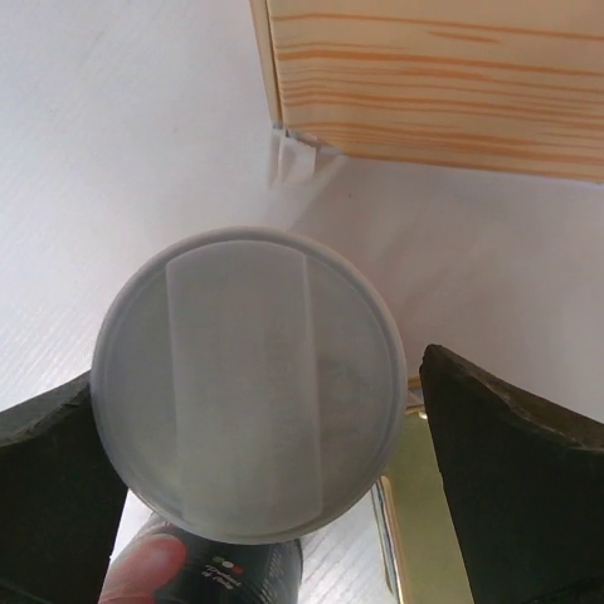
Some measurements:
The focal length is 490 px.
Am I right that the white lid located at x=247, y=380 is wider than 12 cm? no
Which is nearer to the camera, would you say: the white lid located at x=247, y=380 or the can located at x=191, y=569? The nearer one is the white lid.
